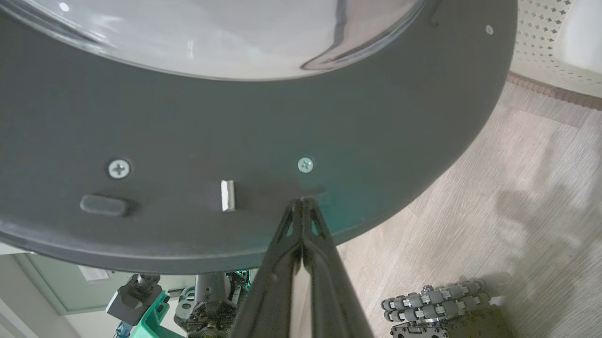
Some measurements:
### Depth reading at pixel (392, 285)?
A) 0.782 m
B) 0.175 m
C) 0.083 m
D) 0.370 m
A) 0.782 m

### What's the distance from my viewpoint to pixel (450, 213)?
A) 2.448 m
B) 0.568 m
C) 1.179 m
B) 0.568 m

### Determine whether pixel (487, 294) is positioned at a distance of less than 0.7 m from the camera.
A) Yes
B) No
A) Yes

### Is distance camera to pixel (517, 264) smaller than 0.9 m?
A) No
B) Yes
B) Yes

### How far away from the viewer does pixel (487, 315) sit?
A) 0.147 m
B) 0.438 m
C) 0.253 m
B) 0.438 m

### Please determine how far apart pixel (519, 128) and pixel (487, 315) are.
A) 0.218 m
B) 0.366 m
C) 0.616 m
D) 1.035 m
B) 0.366 m

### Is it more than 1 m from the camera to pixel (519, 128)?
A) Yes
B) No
B) No

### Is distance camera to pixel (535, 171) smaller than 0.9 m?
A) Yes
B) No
A) Yes

